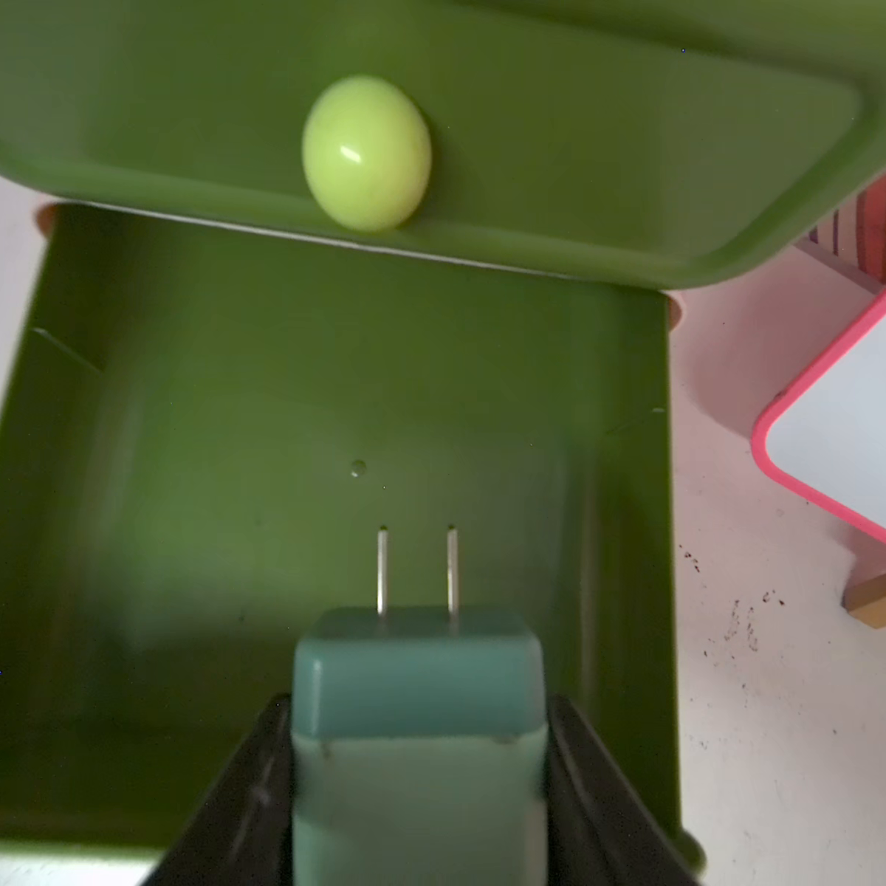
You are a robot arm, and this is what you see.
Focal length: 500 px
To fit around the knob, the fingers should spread 24 millimeters.
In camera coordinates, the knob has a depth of 88 millimeters.
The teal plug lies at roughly 73 millimeters from the camera.
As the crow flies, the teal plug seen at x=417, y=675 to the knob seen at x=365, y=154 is 82 millimeters.
